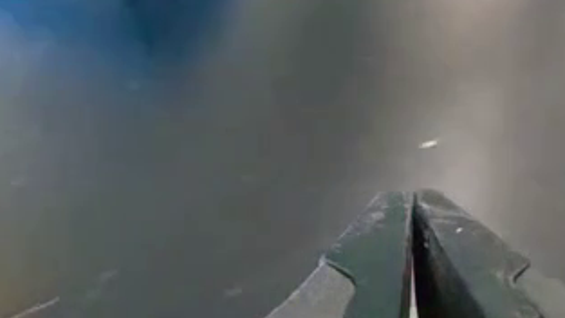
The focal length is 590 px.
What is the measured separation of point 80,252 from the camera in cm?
16.2

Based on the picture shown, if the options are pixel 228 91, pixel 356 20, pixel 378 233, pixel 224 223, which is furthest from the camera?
pixel 356 20

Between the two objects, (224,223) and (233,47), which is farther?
(233,47)

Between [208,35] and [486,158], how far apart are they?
104mm

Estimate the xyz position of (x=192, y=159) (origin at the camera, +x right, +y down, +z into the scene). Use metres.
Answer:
(-0.026, 0.000, 0.179)

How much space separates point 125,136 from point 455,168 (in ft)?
0.334

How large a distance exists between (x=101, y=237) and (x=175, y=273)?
0.89 inches

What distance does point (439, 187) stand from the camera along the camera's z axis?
0.177 m

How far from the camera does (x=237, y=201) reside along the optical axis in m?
0.172

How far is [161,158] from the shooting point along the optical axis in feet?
0.588

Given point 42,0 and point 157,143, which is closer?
point 157,143

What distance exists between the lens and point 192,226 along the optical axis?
0.167 m

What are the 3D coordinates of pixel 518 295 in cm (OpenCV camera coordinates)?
(2.7, 1.5, 6.4)

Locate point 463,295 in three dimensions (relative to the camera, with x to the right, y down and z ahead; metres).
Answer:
(0.022, 0.017, 0.070)

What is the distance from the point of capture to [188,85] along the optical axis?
0.639ft

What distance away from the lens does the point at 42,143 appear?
18.0 centimetres

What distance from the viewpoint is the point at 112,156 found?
17.9 cm

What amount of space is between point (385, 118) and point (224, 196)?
58mm

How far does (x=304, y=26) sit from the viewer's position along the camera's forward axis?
213mm

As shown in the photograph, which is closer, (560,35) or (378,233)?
(378,233)

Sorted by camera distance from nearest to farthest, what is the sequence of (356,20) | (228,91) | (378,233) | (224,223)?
(378,233), (224,223), (228,91), (356,20)
